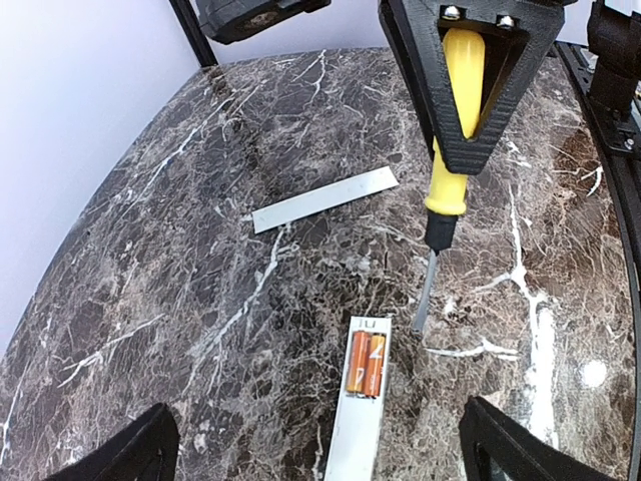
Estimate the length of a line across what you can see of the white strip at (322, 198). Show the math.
Real size ≈ 14.9 cm
Endpoints: (255, 222), (393, 174)
Size in pixels = √((393 − 255)² + (222 − 174)²) = 146 px
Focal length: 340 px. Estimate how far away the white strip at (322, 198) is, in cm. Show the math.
Distance = focal length × real size / size in pixels = 340 × 14.9 / 146 = 34.7 cm
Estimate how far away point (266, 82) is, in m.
0.530
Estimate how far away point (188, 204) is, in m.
0.396
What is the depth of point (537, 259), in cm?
24.9
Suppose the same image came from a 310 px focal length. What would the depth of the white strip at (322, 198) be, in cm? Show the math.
Distance = focal length × real size / size in pixels = 310 × 14.9 / 146 = 31.6 cm
